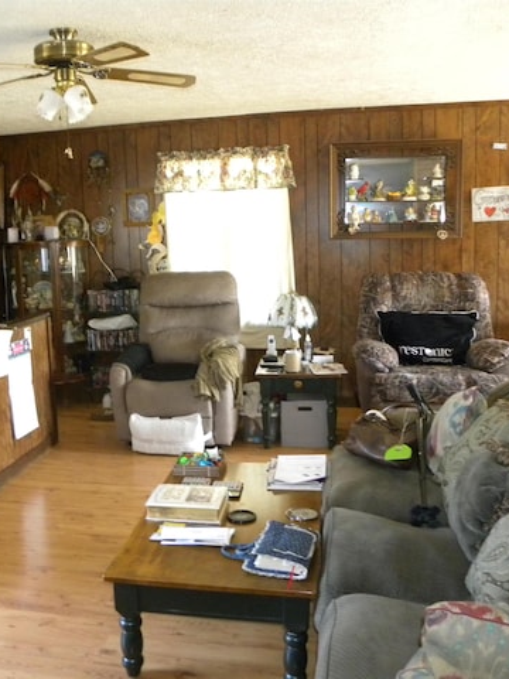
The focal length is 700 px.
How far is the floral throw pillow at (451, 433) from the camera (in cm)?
256.8
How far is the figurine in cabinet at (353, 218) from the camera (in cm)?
530.9
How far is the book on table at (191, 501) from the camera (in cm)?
246.1
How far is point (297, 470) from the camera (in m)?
2.879
